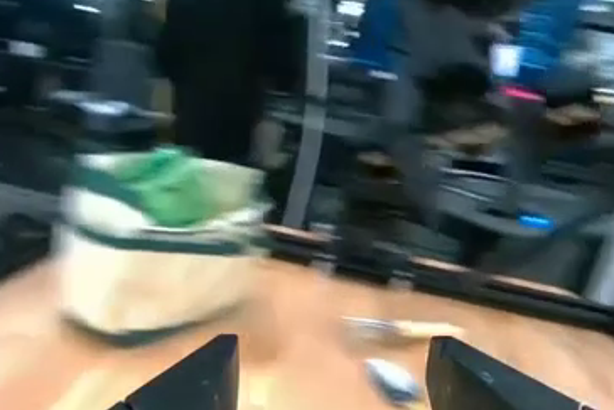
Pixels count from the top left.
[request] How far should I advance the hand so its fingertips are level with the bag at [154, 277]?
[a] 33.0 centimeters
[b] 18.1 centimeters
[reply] [a] 33.0 centimeters
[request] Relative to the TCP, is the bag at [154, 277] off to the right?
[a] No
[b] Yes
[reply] [a] No
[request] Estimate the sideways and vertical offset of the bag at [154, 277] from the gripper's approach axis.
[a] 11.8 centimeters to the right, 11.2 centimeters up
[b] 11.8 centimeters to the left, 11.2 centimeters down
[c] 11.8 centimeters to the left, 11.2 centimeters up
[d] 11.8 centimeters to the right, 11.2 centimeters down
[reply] [b] 11.8 centimeters to the left, 11.2 centimeters down
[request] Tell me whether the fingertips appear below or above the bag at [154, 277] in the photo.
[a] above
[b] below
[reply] [b] below
